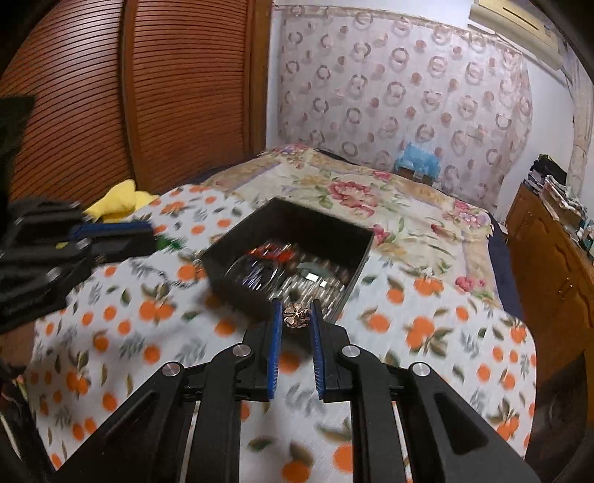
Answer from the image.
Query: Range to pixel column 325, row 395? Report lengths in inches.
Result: 2.5 in
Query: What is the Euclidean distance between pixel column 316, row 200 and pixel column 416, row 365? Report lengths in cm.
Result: 92.0 cm
